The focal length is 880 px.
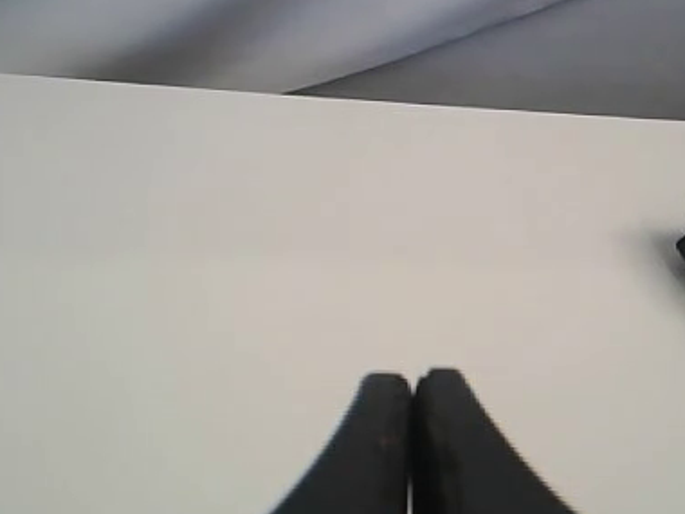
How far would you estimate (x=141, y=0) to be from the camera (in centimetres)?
93.4

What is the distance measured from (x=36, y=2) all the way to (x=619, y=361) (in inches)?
29.50

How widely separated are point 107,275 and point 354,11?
54.3 cm

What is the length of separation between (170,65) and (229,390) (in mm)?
641

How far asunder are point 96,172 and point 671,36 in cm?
65.5

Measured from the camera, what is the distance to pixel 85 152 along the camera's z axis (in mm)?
586

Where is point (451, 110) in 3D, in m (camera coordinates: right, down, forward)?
(0.084, -0.113, 0.677)

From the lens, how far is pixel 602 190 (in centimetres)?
58.2

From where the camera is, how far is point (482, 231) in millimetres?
531

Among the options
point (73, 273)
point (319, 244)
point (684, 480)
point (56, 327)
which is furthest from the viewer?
point (319, 244)

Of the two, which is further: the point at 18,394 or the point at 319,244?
the point at 319,244

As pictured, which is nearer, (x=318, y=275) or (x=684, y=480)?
(x=684, y=480)

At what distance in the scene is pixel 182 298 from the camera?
46.2 cm

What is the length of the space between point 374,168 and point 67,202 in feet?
0.631

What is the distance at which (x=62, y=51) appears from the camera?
971 mm

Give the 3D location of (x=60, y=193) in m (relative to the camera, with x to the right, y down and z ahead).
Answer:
(-0.166, -0.038, 0.541)

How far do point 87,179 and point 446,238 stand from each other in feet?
0.731

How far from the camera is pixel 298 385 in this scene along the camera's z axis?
16.21 inches

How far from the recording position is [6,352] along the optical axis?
422mm

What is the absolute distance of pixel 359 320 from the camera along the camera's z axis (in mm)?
453

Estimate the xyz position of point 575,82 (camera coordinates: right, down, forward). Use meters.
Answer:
(0.260, -0.195, 0.969)

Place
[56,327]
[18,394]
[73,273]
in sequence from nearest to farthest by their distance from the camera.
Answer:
[18,394] < [56,327] < [73,273]

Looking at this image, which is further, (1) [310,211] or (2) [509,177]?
(2) [509,177]
